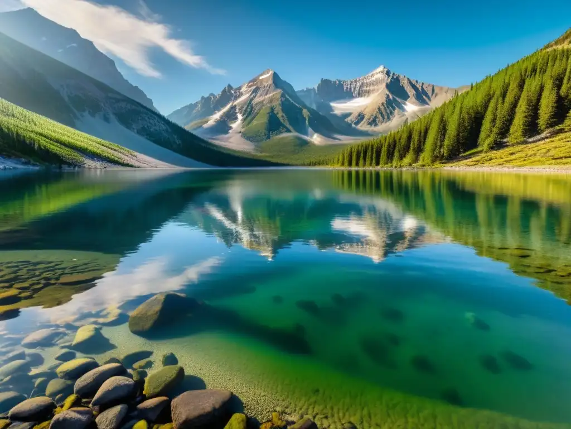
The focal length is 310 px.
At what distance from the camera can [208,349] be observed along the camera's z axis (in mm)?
9703

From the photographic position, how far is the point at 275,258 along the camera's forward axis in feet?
64.2

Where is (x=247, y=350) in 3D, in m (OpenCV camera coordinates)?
(-1.18, 4.27, 9.69)

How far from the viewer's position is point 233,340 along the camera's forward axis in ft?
33.6

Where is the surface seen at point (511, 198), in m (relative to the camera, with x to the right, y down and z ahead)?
(31.71, -2.31, 43.28)

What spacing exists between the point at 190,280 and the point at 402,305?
1020cm

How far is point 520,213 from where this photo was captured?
32.3 meters

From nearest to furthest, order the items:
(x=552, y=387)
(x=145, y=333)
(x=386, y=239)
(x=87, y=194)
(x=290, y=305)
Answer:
(x=552, y=387)
(x=145, y=333)
(x=290, y=305)
(x=386, y=239)
(x=87, y=194)

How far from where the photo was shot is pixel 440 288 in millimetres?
14719

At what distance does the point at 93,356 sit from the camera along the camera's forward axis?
9.22 m

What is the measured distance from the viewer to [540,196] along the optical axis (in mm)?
42875

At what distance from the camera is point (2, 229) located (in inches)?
1031

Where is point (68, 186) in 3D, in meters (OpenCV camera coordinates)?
(-48.25, -6.15, 68.56)

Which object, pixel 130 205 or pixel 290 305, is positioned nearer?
pixel 290 305

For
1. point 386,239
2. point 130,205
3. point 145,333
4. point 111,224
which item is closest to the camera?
point 145,333

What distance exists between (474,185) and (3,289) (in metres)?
72.3

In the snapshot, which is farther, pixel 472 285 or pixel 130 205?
pixel 130 205

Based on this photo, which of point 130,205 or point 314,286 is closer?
point 314,286

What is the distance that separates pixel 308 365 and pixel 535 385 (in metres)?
5.95

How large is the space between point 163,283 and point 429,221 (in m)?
25.5

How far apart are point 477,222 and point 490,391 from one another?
82.8 ft

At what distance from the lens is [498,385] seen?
26.7 ft

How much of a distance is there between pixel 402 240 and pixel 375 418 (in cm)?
1816
